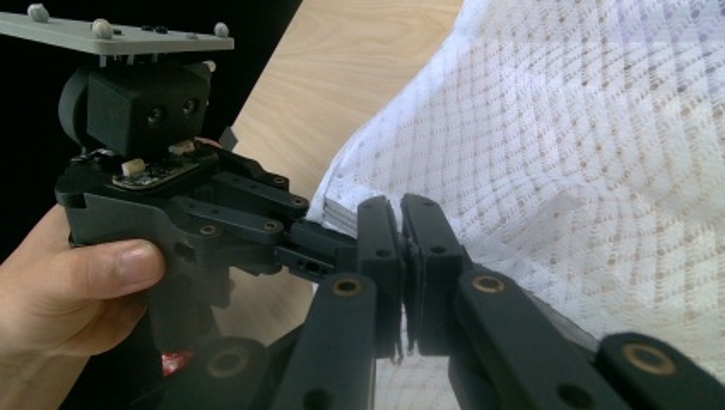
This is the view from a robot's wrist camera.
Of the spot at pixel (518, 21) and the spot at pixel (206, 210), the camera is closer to the spot at pixel (206, 210).
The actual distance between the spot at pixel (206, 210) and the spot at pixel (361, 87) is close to 180 mm.
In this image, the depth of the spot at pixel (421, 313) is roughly 76 mm.
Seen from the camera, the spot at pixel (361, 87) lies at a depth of 263 mm.
